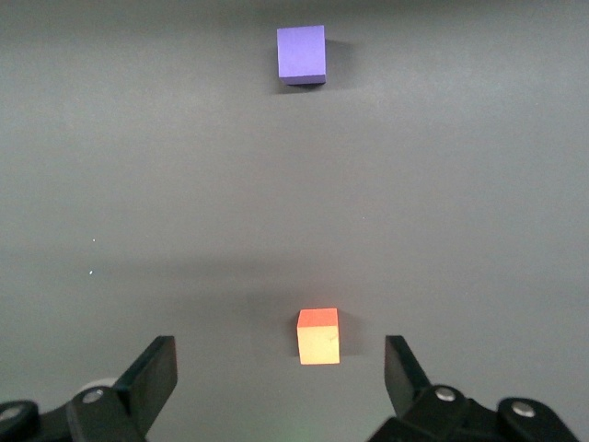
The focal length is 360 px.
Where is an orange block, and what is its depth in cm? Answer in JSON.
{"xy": [319, 336], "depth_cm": 53.4}
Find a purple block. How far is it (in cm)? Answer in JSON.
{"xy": [303, 54], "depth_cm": 46.1}
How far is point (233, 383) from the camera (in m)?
0.633
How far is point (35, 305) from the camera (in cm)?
64.4
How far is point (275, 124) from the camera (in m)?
0.537
